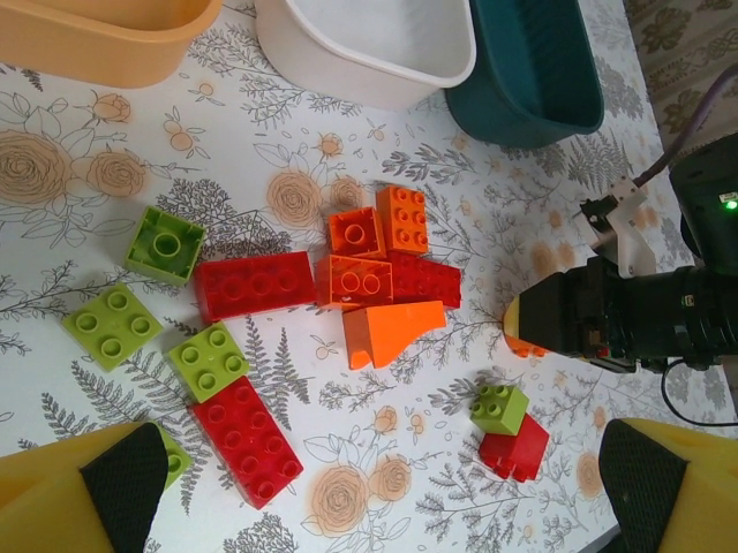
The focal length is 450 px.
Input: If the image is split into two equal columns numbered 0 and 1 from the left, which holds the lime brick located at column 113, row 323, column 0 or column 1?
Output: column 0
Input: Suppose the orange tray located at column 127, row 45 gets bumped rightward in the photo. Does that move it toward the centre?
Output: yes
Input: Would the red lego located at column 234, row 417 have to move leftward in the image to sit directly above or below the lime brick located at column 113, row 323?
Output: yes
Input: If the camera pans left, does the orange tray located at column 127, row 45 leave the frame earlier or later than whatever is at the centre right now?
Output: later
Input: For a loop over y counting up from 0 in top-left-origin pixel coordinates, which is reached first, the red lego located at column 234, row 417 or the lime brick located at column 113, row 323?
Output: the lime brick
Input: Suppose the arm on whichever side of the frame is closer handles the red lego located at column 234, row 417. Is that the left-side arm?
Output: yes
